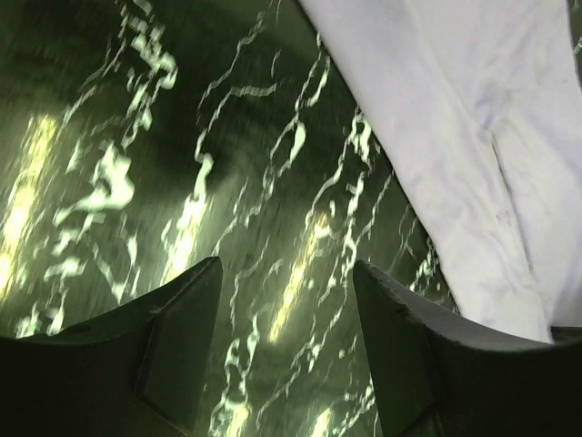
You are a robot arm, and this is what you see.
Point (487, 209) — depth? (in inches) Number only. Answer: 14.0
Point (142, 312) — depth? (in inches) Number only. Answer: 3.4
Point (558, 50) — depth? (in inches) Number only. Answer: 13.5
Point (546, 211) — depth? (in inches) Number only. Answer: 15.2
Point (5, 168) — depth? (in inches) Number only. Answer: 7.9
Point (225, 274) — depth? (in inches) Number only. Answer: 10.7
